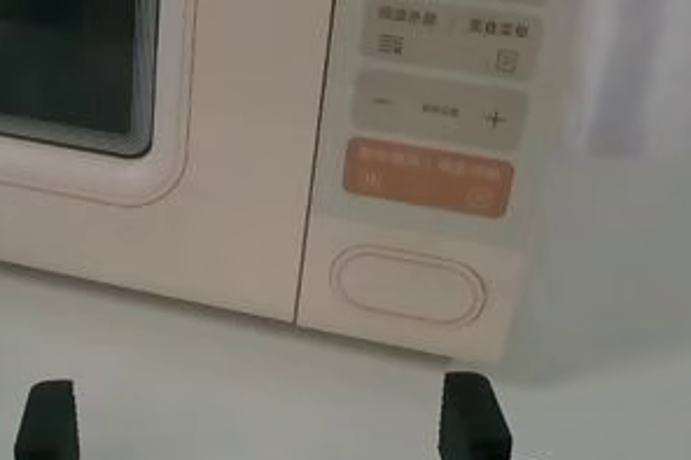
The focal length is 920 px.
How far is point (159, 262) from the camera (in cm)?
37.7
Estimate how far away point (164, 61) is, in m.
0.345
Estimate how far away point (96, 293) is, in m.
0.401
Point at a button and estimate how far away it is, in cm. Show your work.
Pixel: (433, 290)
Edge pixels: (332, 273), (484, 298)
Apparent size = √((484 - 332)² + (298 - 273)²) = 154 px
Physical size ≈ 5.7 cm
Depth = focal length × physical size / apparent size = 920 × 5.7 / 154 = 34.1 cm
